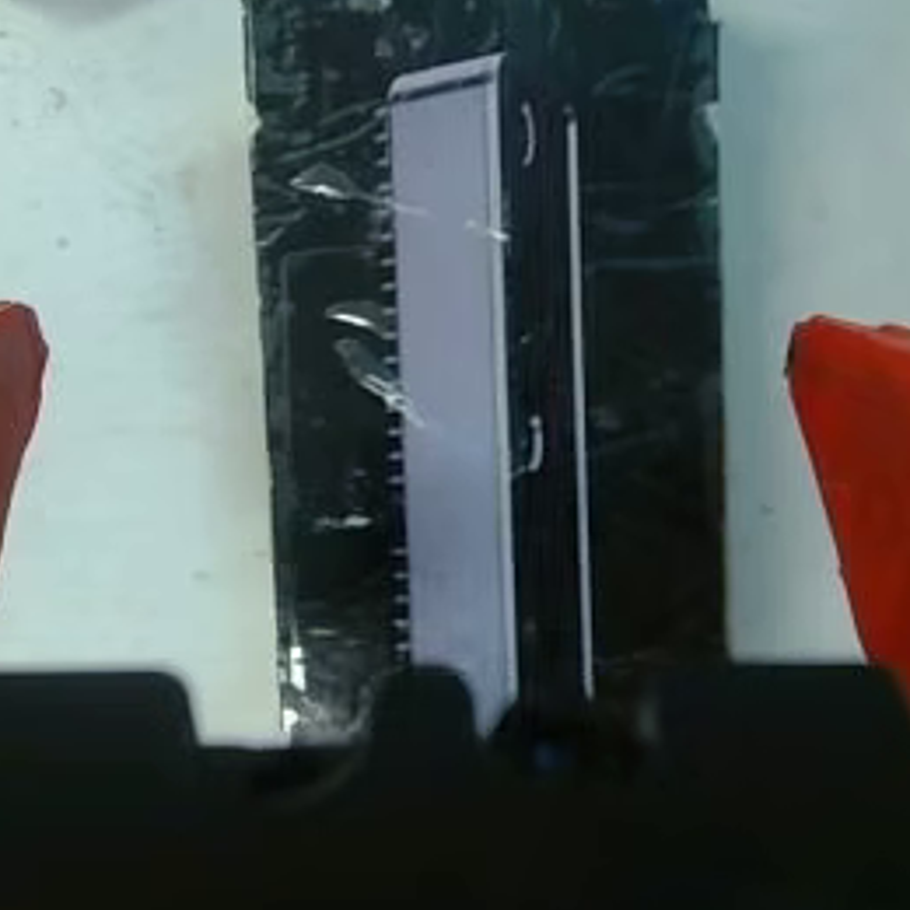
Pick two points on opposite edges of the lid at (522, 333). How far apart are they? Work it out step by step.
Physical span ≈ 5.5 cm
Edge pixels: (263, 347), (724, 323)
Span in pixels = √((724 − 263)² + (347 − 323)²) = 462 px
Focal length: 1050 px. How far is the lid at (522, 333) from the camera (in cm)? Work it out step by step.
Depth = focal length × physical span ÷ span in pixels = 1050 × 5.5 ÷ 462 = 12.5 cm
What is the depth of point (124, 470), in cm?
15.7
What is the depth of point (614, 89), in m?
0.12
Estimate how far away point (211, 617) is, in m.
0.16
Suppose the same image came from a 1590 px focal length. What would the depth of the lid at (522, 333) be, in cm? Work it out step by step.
Depth = focal length × physical span ÷ span in pixels = 1590 × 5.5 ÷ 462 = 18.9 cm
